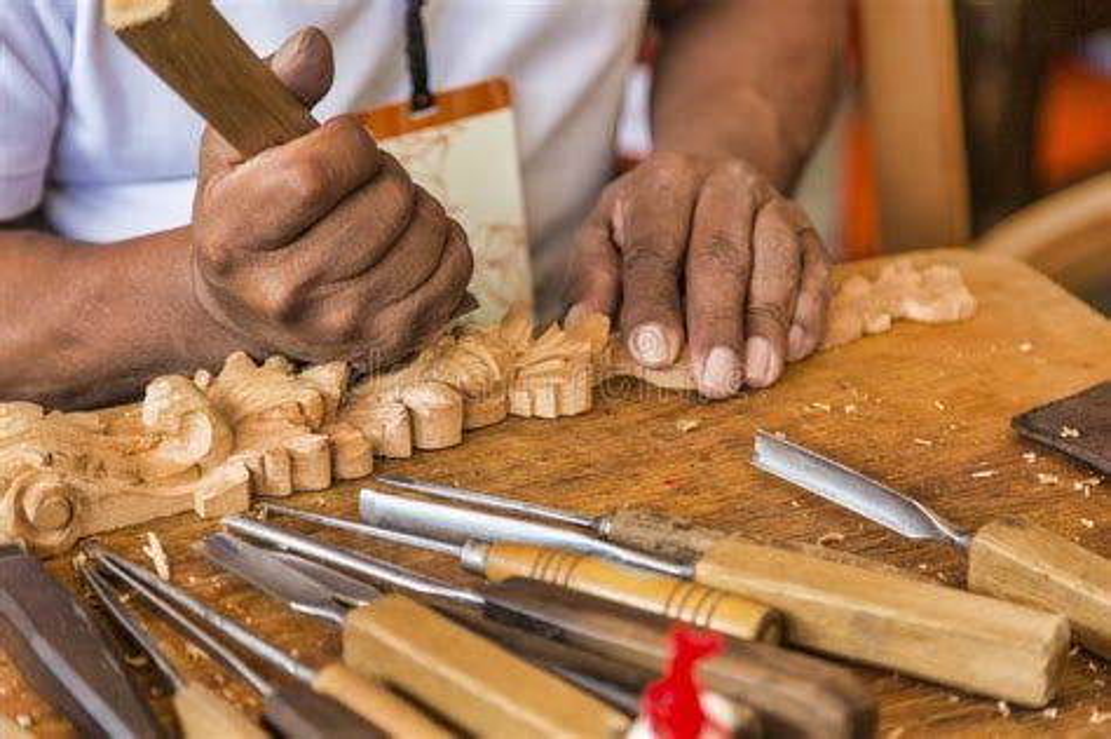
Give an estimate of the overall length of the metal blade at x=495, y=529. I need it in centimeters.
11.6

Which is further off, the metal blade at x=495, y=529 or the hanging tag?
hanging tag

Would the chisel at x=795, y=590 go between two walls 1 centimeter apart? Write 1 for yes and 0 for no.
0

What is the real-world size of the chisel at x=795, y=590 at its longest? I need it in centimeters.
22.2

